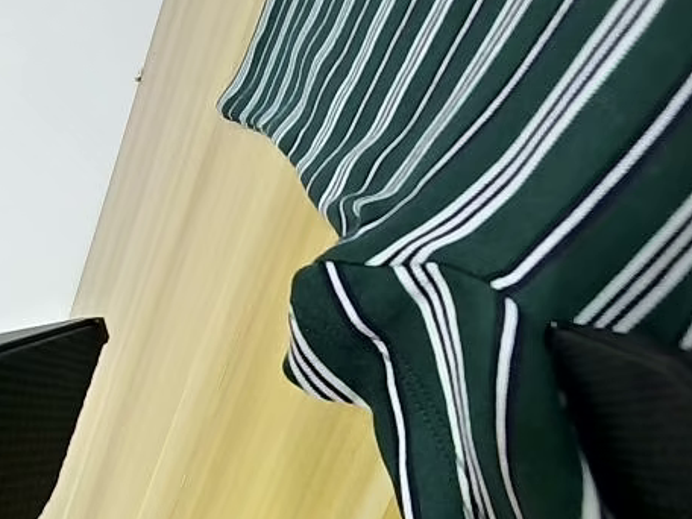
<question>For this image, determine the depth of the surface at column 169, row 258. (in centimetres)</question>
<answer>33.2 centimetres</answer>
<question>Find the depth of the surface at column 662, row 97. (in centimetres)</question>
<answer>10.0 centimetres</answer>
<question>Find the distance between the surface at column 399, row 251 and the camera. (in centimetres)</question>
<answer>12.5 centimetres</answer>
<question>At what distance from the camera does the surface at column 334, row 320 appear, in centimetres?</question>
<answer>11.9 centimetres</answer>
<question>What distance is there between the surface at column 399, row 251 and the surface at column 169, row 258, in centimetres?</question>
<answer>25.4 centimetres</answer>
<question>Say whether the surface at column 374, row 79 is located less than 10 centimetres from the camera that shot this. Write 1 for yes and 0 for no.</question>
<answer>0</answer>
